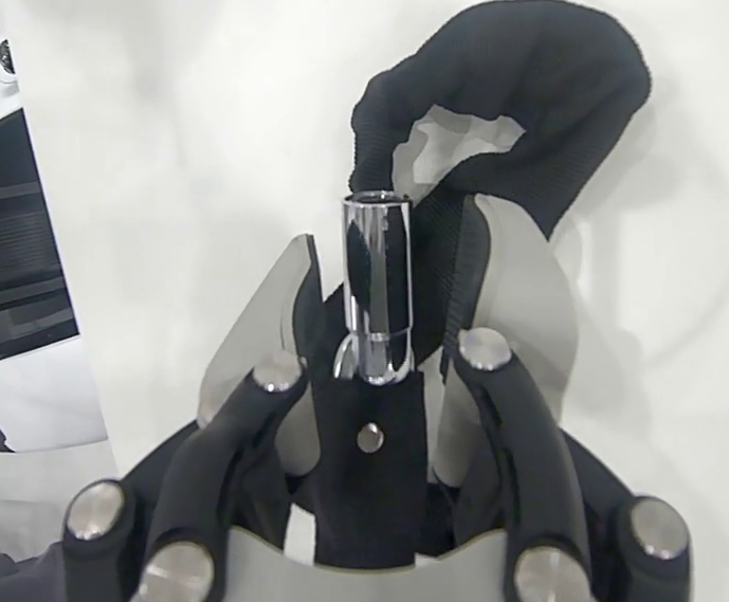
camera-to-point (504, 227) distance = 106 mm.
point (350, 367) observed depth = 111 mm.
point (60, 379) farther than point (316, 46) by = 494 mm.
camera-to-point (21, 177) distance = 721 mm.
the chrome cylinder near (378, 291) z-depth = 108 mm.
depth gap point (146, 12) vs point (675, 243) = 45 mm.
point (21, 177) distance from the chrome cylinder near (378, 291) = 822 mm.
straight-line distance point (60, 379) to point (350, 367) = 678 mm.
